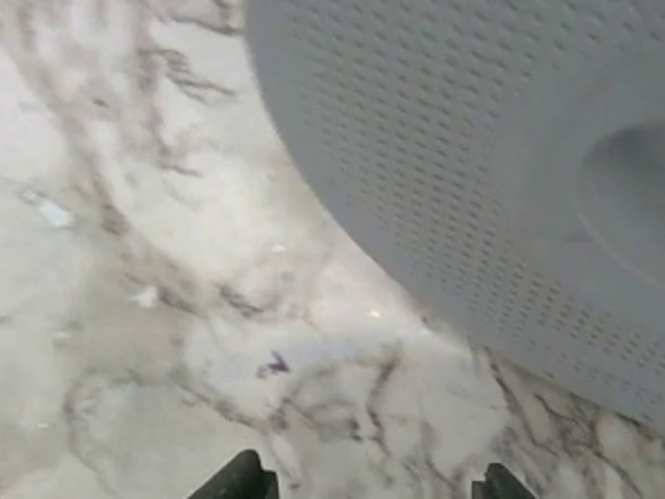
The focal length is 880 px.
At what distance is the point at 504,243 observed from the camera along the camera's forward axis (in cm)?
20.4

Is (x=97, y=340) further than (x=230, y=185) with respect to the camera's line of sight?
No

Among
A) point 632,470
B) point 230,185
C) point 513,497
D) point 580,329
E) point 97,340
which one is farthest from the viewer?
point 230,185

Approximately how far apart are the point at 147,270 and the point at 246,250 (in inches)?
1.24

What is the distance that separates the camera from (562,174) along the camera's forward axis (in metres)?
0.173

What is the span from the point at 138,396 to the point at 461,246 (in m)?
0.113

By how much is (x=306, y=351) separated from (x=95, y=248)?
0.247ft

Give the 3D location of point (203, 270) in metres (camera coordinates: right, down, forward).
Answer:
(-0.040, 0.007, 0.283)

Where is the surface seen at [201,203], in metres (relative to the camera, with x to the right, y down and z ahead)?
(-0.042, -0.014, 0.293)

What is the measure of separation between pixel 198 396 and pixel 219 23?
0.133 meters

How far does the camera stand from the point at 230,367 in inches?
10.64

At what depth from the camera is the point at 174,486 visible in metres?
0.255

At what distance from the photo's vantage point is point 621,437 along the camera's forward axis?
25.8 centimetres

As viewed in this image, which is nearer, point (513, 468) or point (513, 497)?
point (513, 497)

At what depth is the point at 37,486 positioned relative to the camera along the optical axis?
0.841ft

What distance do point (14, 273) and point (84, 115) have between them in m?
0.059

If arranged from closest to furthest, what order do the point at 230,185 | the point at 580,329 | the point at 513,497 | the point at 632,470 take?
the point at 513,497, the point at 580,329, the point at 632,470, the point at 230,185

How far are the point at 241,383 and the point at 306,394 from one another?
0.020 meters

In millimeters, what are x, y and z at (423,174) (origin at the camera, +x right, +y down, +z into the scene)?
(20, -16, 197)

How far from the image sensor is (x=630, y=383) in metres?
0.231

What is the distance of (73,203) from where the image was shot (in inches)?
11.57

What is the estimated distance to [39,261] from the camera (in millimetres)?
286

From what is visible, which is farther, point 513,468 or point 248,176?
point 248,176
